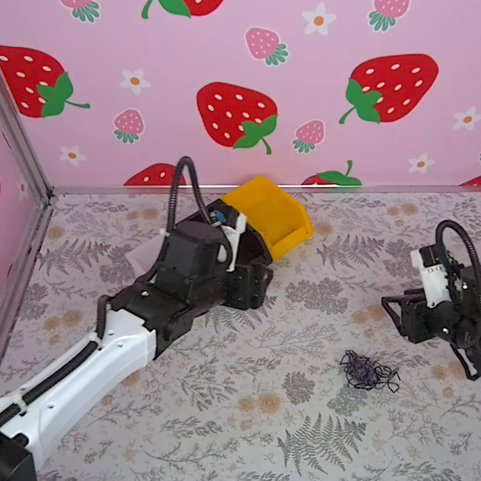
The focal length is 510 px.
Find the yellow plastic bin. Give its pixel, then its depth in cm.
(284, 221), 110.4 cm
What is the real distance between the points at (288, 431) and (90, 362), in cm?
47.1
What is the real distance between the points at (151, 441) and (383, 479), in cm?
38.8
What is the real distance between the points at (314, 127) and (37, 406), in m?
0.856
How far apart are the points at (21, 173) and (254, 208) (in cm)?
55.0
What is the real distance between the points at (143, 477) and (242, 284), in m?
0.374
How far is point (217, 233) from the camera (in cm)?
65.8
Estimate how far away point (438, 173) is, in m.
1.251
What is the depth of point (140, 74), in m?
1.037
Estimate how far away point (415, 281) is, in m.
1.069
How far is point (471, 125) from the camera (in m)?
1.132
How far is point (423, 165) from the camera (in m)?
1.228
